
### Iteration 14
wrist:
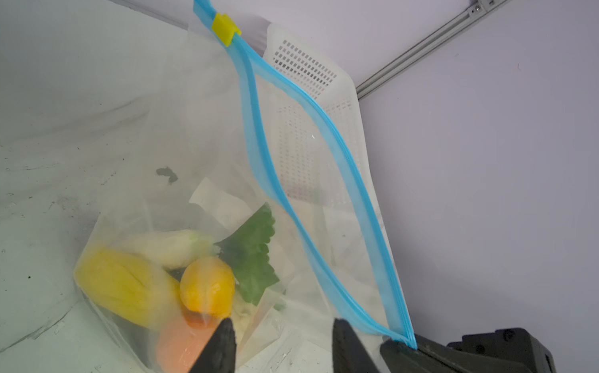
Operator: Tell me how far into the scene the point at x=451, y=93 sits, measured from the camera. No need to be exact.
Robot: 718 mm.
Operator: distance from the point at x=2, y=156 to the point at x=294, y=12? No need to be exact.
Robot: 522 mm.

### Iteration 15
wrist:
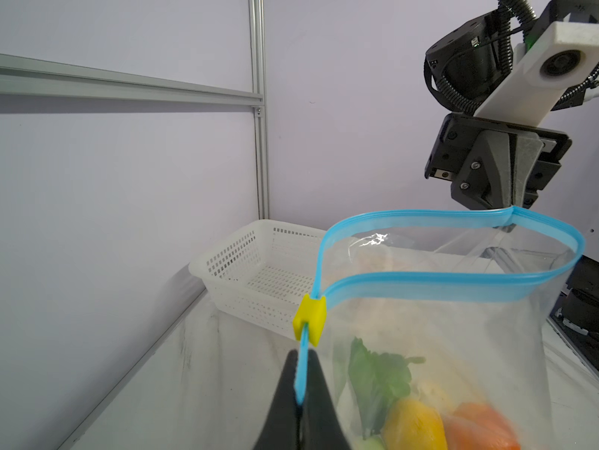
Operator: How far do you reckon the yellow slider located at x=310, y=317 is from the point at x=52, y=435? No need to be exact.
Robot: 431 mm.

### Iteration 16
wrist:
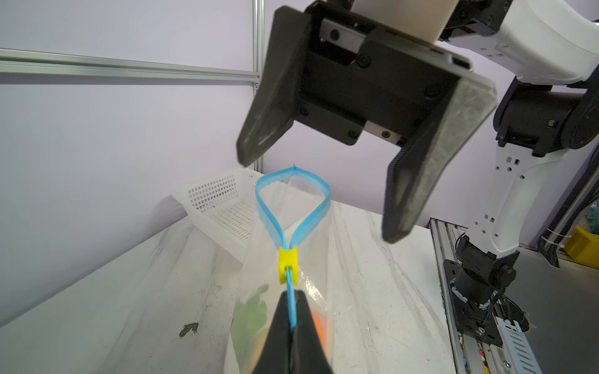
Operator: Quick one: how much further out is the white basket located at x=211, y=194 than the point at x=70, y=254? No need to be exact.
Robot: 229 mm.
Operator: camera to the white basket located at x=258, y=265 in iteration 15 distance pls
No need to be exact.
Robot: 654 mm.
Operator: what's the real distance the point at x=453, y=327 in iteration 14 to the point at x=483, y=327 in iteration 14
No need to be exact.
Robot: 68 mm.
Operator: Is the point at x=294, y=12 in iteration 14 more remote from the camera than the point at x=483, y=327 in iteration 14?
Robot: No.
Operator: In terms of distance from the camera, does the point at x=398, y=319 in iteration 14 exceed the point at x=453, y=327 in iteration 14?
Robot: No.
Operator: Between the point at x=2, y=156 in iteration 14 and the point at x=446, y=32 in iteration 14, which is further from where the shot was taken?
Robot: The point at x=446, y=32 in iteration 14.
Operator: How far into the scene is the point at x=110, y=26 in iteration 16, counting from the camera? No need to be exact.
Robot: 405 mm.
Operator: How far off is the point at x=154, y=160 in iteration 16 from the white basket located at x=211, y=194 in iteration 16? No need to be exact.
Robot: 180 mm.
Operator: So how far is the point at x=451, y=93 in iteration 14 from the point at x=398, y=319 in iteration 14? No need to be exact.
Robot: 722 mm.
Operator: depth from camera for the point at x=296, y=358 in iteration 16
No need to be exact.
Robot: 61 mm.
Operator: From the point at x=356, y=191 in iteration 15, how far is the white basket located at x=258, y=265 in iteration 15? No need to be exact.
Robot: 382 mm.
